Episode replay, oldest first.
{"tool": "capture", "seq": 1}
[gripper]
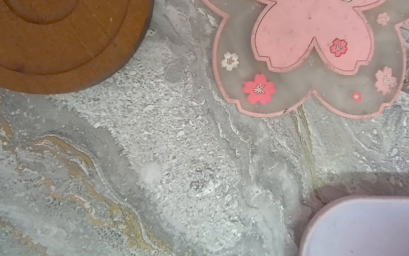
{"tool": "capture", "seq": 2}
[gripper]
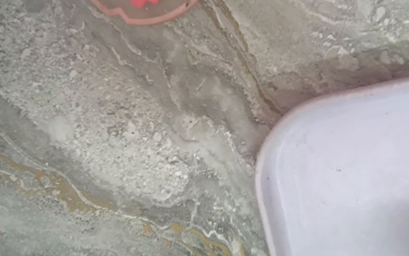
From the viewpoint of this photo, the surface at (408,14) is 114 millimetres away.
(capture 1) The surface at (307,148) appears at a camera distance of 192 millimetres.
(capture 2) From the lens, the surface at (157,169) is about 162 millimetres away.
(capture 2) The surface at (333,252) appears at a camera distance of 152 millimetres.
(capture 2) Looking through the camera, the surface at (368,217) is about 142 millimetres away.
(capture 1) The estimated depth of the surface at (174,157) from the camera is 194 millimetres.
